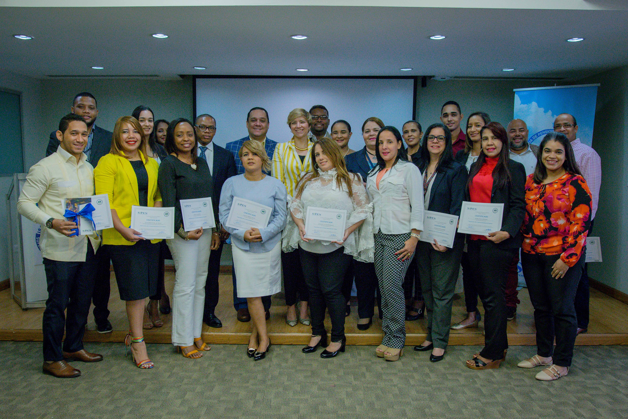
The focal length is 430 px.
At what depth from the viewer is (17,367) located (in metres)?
3.02

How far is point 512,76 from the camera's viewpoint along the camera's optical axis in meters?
5.29

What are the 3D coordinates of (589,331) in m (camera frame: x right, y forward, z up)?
(2.25, 3.54, -1.00)

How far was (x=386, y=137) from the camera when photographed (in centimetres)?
298

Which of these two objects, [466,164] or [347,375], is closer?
[347,375]

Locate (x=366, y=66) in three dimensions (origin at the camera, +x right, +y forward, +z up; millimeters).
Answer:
(583, 4785, 1579)

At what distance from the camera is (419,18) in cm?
313

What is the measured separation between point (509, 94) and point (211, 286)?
176 inches

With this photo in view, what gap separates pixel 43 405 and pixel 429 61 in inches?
171

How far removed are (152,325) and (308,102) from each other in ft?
10.8

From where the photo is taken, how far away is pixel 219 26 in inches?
131

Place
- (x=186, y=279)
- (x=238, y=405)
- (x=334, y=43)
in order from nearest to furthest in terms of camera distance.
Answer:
(x=238, y=405) < (x=186, y=279) < (x=334, y=43)

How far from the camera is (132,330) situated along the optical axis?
3.00 meters

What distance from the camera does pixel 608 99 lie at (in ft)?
15.8

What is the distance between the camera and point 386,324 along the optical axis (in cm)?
317

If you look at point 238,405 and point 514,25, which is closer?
point 238,405

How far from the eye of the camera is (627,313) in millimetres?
4070

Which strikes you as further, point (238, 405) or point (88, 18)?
point (88, 18)

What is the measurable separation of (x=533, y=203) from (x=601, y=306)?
2.22 meters

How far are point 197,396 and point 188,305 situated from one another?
66 cm

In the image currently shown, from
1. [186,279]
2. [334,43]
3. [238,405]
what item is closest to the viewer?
[238,405]

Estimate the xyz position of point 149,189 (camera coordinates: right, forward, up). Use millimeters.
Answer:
(-1107, 2916, 134)

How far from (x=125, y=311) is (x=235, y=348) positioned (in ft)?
4.17
